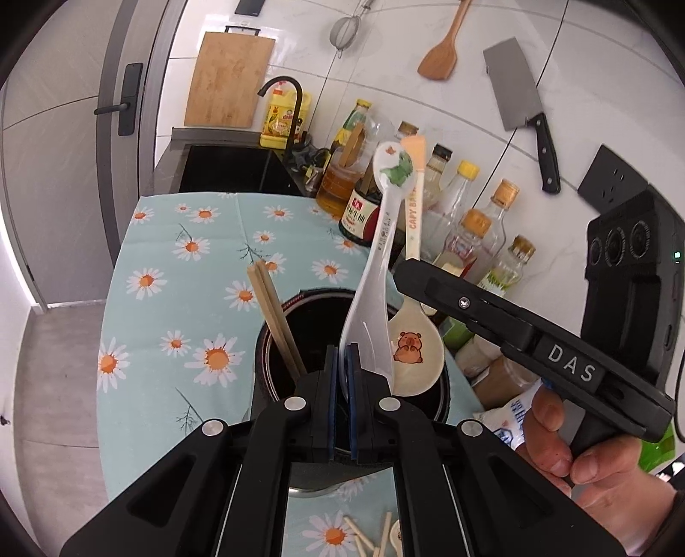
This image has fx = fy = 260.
I want the one farther from the camera, the dark utensil holder @ (274, 386) or the daisy tablecloth @ (171, 274).
the daisy tablecloth
Work out how far the white dinosaur spoon @ (377, 266) is from the dark utensil holder @ (274, 386). Roughly is fine.
about 8 cm
Out of the white dinosaur spoon @ (377, 266) and pixel (240, 459), which is closer in?
pixel (240, 459)
Give me the range from the camera to pixel (236, 388). Roughly is fine.
about 24 cm
Give the 3D distance separating pixel (496, 432) and the daisy tablecloth @ (171, 274). Roughly is fine.
about 49 cm
Tell me the distance from the viewpoint to pixel (496, 432). Roughly is fine.
about 26 cm
